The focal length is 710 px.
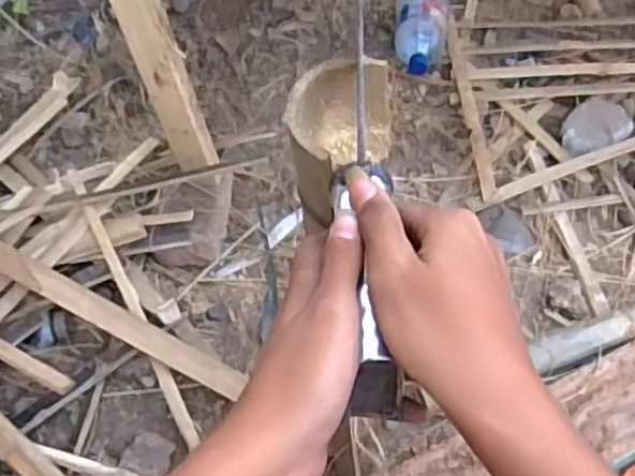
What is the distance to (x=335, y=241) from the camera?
1.137 feet

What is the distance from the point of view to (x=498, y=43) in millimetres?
1280

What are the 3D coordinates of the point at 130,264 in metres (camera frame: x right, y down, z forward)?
(-0.246, 0.035, 0.950)

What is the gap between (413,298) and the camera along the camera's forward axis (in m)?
0.310

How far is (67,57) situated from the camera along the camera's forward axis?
1.267 metres

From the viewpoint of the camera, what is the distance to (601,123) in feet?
3.596

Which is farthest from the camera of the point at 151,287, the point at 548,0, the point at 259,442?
the point at 548,0

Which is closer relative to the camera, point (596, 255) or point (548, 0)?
point (596, 255)

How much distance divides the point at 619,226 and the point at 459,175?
244mm

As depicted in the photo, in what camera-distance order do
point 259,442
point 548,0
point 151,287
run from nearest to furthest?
point 259,442 < point 151,287 < point 548,0

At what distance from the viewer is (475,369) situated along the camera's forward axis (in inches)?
11.34

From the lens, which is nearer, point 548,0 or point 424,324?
point 424,324

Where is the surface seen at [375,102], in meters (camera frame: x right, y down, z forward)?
(0.038, -0.087, 0.459)

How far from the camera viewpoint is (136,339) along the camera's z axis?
848 millimetres

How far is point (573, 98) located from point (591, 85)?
4.1cm

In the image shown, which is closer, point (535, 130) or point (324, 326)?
point (324, 326)

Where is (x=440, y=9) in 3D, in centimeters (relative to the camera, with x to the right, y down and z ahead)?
(21.4, -39.6, 124.3)

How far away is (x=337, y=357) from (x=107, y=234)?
0.670 metres

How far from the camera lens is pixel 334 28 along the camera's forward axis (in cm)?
131.9

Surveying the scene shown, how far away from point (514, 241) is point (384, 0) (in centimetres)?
64.6

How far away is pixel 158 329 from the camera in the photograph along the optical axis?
0.868 metres

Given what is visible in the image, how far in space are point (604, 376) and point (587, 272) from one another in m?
0.180

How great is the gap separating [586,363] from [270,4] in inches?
35.12
